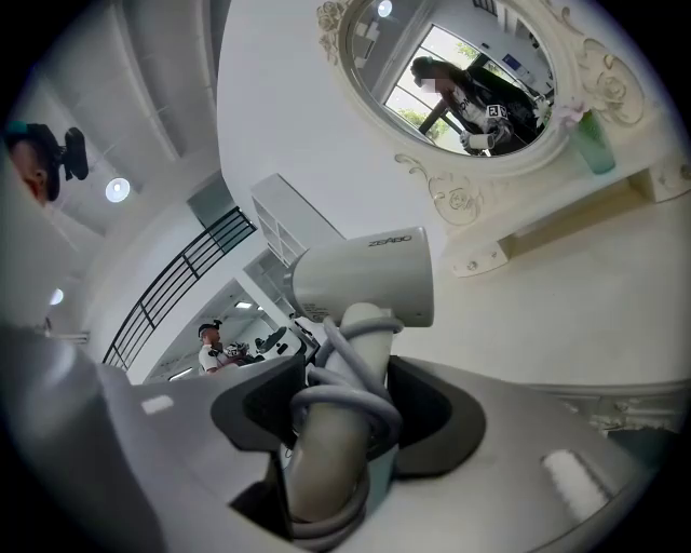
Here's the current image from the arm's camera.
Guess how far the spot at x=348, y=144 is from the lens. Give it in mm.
The spot at x=348, y=144 sits about 498 mm away.
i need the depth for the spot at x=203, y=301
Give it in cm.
Around 242.2 cm.
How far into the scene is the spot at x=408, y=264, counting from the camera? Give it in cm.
It's about 10.1 cm away.
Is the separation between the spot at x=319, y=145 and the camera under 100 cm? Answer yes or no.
yes
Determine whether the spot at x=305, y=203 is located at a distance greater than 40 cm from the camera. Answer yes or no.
yes
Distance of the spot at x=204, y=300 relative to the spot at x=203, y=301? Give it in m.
roughly 0.031 m
